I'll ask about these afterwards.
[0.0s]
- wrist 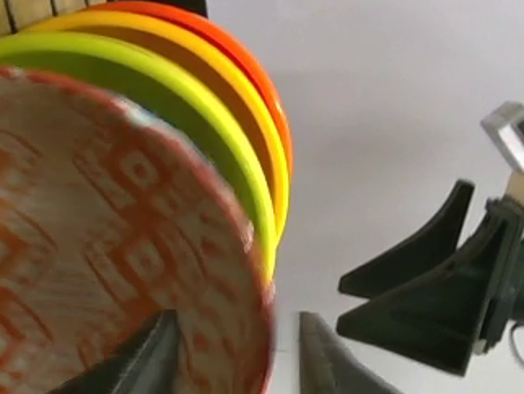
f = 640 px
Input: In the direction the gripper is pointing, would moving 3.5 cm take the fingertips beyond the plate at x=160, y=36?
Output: no
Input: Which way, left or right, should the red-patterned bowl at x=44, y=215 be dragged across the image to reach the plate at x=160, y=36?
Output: right
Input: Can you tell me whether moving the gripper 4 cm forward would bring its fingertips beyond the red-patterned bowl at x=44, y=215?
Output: yes
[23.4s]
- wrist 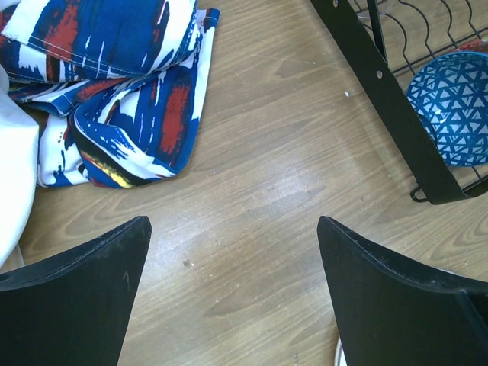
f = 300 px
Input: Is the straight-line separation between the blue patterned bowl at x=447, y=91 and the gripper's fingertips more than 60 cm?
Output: no
